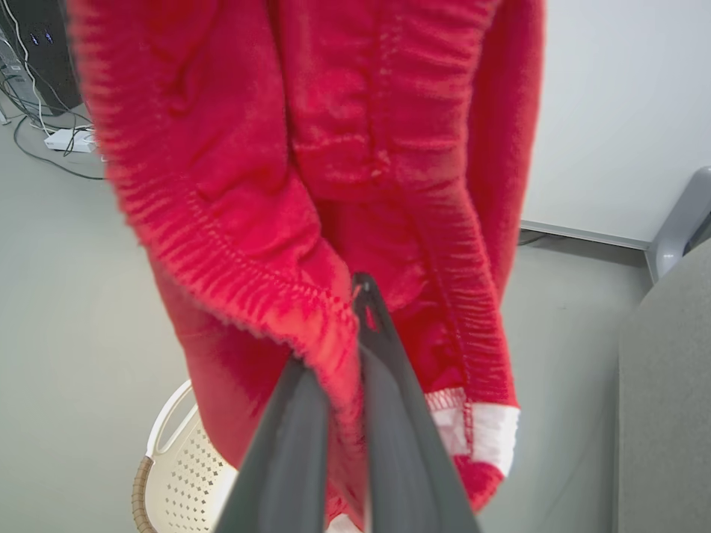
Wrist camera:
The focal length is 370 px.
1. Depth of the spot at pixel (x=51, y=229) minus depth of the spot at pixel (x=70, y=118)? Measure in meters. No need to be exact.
-0.45
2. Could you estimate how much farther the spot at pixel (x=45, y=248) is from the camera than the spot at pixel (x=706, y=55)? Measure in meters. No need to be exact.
0.44
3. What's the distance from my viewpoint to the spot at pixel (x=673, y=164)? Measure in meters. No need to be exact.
0.54
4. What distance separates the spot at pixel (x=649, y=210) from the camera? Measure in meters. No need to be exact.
0.60
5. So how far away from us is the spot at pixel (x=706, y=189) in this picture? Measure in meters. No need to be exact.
0.54
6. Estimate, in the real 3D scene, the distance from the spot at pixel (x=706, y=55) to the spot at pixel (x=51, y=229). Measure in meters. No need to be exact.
1.35
